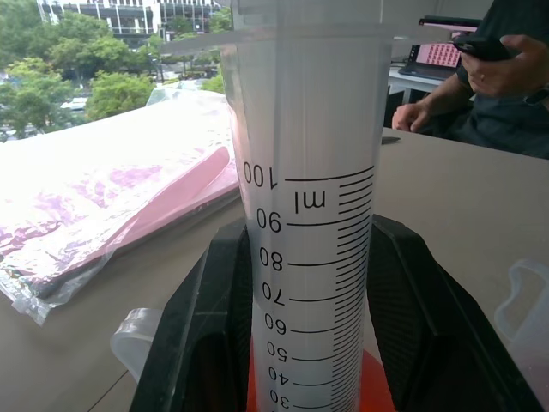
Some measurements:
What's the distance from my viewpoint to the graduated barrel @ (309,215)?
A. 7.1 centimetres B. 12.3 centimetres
A. 7.1 centimetres
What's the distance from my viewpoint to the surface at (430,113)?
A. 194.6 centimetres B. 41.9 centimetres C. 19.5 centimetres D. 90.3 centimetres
D. 90.3 centimetres
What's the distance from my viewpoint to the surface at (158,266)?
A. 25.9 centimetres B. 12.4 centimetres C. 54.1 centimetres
A. 25.9 centimetres
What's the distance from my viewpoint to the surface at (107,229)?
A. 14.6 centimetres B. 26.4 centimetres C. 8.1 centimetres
B. 26.4 centimetres
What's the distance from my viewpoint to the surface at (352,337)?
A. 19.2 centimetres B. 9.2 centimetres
B. 9.2 centimetres
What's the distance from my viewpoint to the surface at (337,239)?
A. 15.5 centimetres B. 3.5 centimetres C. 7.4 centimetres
C. 7.4 centimetres
